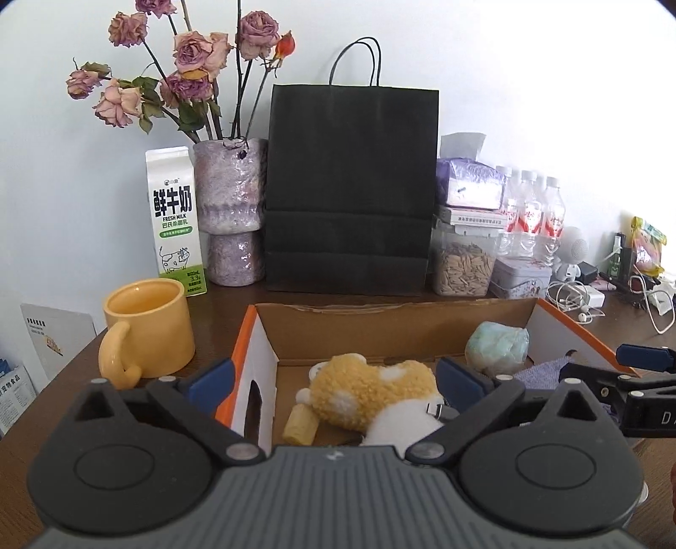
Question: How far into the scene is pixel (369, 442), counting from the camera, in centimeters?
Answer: Approx. 16.7 cm.

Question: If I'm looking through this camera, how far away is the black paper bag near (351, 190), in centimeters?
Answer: Approx. 45.0 cm.

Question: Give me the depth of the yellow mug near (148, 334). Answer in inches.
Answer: Approx. 10.2 in.

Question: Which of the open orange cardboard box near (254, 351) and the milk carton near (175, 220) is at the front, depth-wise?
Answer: The open orange cardboard box.

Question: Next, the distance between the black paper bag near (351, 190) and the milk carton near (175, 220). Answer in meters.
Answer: Approx. 0.262 m.

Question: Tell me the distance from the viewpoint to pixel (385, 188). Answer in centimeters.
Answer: Approx. 44.3 cm.

